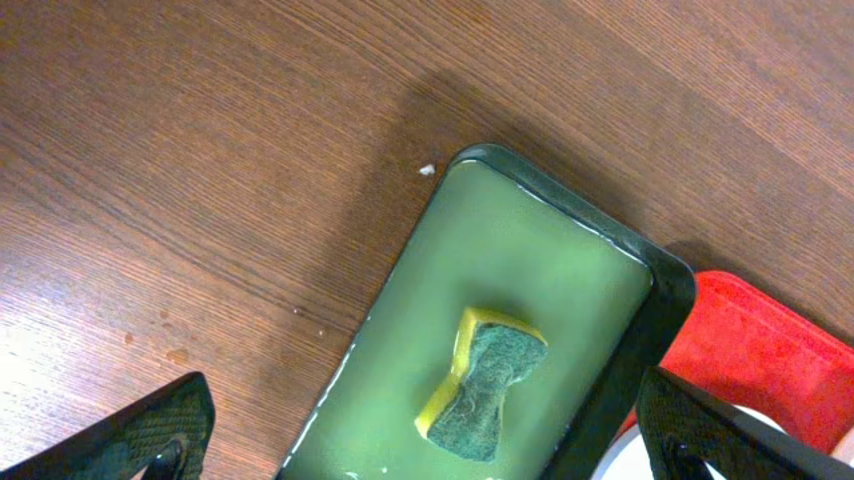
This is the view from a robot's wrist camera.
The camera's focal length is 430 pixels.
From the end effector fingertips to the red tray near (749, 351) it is 0.358 metres.
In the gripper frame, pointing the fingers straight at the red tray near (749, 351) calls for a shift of 0.255 metres to the right and 0.156 metres down.
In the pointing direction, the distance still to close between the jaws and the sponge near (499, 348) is 0.149 metres.
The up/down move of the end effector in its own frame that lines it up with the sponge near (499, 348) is 0.113 metres down.
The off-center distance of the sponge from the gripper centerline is 0.046 metres to the right.
